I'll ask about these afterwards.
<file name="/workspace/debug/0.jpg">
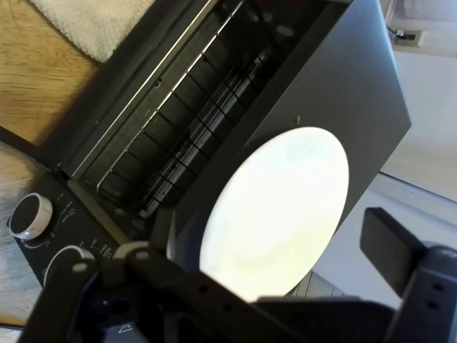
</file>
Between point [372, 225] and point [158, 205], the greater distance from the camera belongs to point [158, 205].
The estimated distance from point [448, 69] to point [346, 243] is 0.650 m.
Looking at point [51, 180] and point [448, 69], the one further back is point [448, 69].
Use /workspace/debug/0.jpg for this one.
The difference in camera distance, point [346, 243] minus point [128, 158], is 0.931 m.
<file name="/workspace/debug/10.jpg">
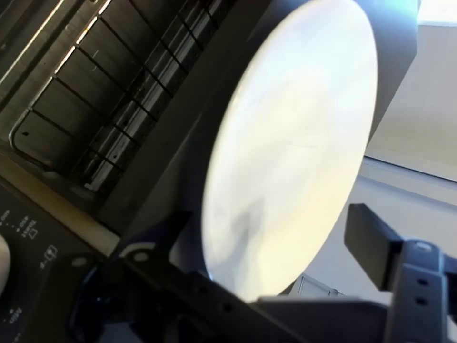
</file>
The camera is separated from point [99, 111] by 0.293 m.
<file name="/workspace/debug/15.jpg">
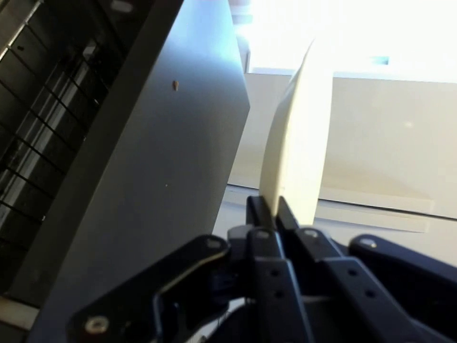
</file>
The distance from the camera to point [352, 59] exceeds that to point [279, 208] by 1.769 m.
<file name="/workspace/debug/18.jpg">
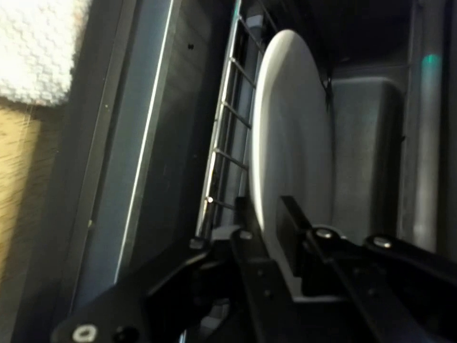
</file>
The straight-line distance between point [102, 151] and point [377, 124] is 0.273 m.
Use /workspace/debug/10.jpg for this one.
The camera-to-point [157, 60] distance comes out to 0.322 m.
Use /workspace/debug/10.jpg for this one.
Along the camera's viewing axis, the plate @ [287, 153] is 0.192 m out.
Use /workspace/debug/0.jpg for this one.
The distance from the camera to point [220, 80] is 0.438 m.
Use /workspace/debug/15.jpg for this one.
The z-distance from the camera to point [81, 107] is 0.368 m.
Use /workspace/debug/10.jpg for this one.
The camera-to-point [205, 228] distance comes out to 0.140 m.
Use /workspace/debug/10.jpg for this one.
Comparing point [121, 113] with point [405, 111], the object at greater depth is point [405, 111].
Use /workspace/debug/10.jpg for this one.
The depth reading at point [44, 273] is 0.135 m.
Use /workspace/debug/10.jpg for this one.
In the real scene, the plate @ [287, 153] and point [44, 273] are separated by 0.130 m, point to point.
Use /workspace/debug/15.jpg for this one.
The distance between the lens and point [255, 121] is 1.245 m.
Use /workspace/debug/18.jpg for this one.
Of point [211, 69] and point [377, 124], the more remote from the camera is point [377, 124].
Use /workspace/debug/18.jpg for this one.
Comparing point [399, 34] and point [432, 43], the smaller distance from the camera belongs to point [432, 43].
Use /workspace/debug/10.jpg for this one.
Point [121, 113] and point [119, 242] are 0.197 m apart.
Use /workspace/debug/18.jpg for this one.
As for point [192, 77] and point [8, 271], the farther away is point [192, 77].
